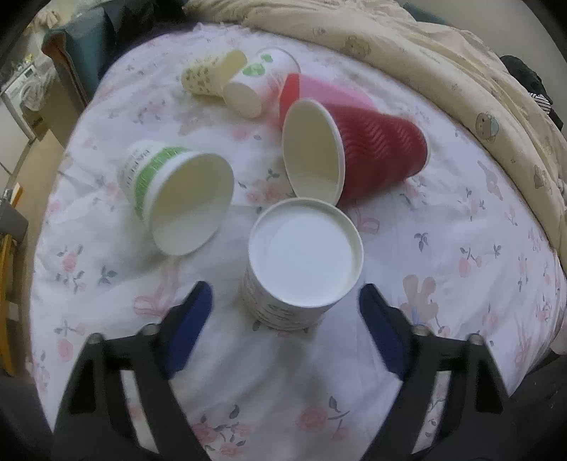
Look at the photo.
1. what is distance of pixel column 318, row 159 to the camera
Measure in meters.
0.152 m
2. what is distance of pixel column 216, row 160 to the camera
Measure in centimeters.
12.7 cm
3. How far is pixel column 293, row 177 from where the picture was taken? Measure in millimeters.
190 mm
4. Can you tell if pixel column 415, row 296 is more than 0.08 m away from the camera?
Yes
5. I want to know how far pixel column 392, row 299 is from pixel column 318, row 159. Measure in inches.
4.8 in
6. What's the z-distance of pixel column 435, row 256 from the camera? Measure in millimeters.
172 mm
